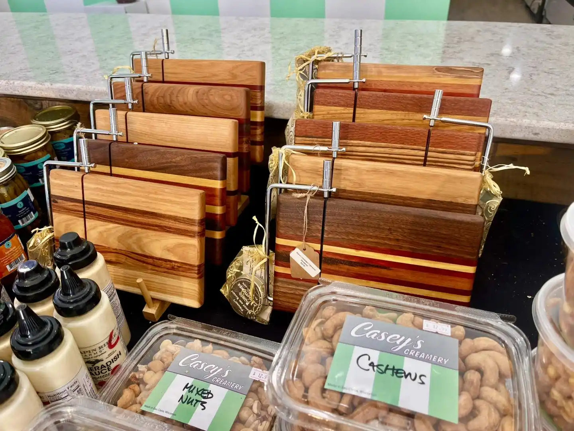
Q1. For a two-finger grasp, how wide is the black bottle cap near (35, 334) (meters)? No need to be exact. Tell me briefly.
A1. Best guess: 0.05 meters.

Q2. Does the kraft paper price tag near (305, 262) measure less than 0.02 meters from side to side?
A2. No

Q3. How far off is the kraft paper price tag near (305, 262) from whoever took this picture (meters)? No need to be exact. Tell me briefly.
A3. The camera is 0.75 meters from the kraft paper price tag near (305, 262).

